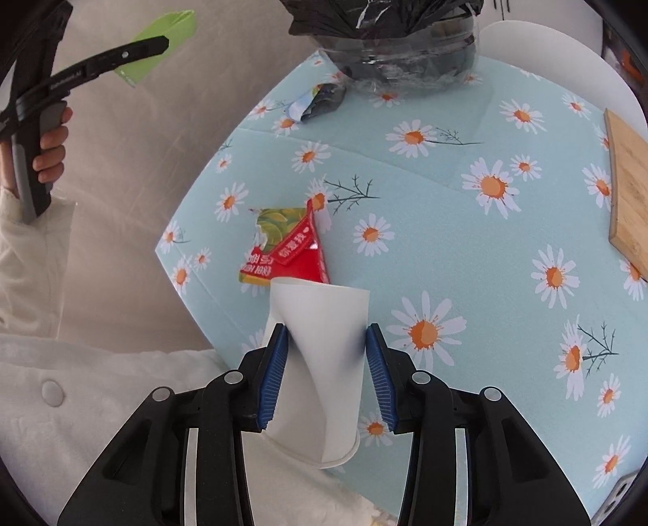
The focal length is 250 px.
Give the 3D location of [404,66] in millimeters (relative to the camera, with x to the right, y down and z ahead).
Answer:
(91, -228, 200)

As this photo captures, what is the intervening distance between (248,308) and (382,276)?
14.9cm

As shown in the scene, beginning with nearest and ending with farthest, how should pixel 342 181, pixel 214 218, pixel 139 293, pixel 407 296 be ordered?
pixel 407 296 → pixel 342 181 → pixel 214 218 → pixel 139 293

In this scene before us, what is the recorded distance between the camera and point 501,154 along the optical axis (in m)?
0.192

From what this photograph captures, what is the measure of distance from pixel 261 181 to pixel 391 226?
7.62 inches

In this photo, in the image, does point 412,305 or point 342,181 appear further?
point 342,181

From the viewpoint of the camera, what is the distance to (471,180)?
201 millimetres

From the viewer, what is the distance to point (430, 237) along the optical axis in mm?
206

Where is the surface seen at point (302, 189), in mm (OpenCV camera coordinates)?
(-24, -94, 283)

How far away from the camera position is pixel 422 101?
0.250 m

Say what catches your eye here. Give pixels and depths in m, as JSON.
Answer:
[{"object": "smaller dark wrapper", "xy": [320, 101], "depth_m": 0.291}, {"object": "white paper cup", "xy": [320, 364], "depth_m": 0.112}]

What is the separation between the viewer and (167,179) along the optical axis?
1.736 feet

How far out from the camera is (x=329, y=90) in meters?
0.281

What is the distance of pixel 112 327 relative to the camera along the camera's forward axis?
565 millimetres

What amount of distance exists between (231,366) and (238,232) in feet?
0.551

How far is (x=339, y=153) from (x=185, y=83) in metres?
0.499

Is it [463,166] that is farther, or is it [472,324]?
[463,166]

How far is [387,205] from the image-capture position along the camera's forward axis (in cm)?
23.2
